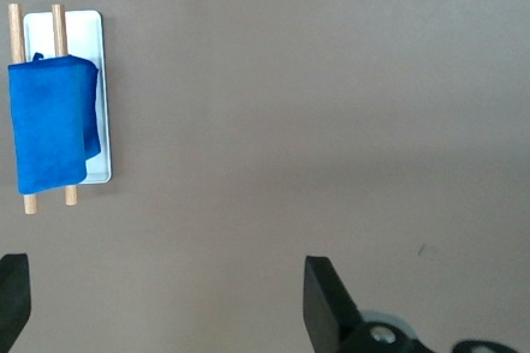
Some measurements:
on the wrist cam picture how far up or down is the towel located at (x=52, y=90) from where the fingers aim Up 2.0 inches.
In this wrist-cam shot, is the towel right of the fingers? True or false? False.
Would a 8 inches advance of the TCP along its approach vector fall short of the towel? True or false? True.
